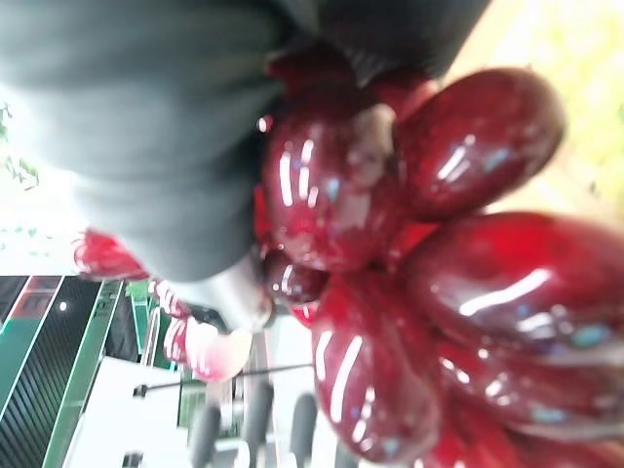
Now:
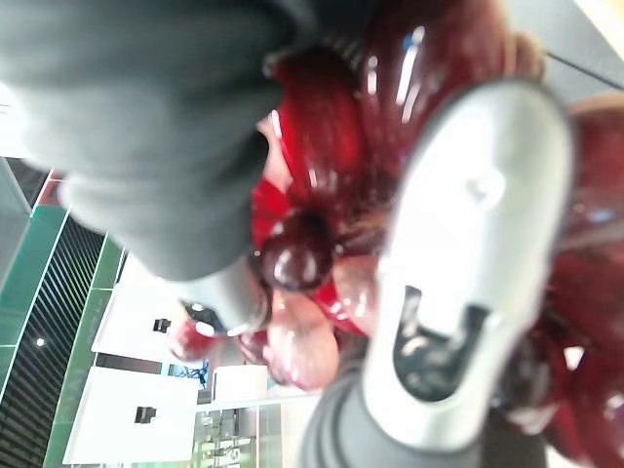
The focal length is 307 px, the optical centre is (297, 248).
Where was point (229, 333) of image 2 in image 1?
on the gripper
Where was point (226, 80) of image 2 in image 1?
on the gripper
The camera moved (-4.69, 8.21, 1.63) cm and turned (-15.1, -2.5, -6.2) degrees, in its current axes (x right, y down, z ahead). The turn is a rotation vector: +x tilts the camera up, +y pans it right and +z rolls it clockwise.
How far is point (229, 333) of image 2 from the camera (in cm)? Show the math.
Match in image 1: it moves with the camera, so can't triangulate
Estimated depth ≈ 9.0 cm
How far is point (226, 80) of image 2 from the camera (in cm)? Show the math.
Match in image 1: it moves with the camera, so can't triangulate
Estimated depth ≈ 4.9 cm
